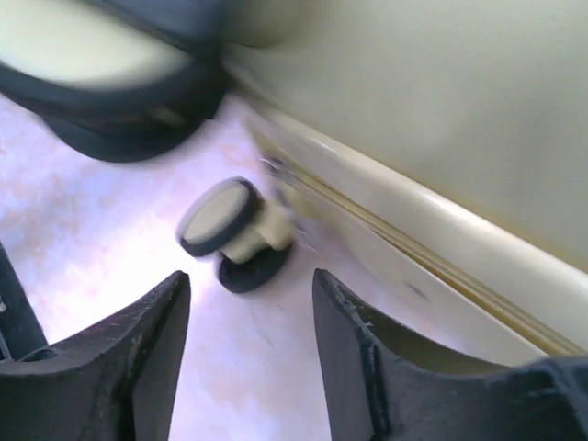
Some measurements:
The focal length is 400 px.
**Tell me if the spot at pixel <3, 256> is nearer to the camera than 50 centimeters. True or false?**
True.

**Which is at less depth: the spot at pixel <304, 287> or the spot at pixel <20, 220>? Reply in plain English.**
the spot at pixel <304, 287>

**What is the depth value of the spot at pixel <205, 254>? Reply in plain English.**
About 21.3 centimeters from the camera.

**Tell which is farther away: the spot at pixel <261, 256> or the spot at pixel <39, 214>. Reply in plain English.**
My answer is the spot at pixel <39, 214>.

**Compute the depth of the spot at pixel <438, 336> in camera coordinates. Reply in plain English.**
Estimated at 22.4 centimeters.

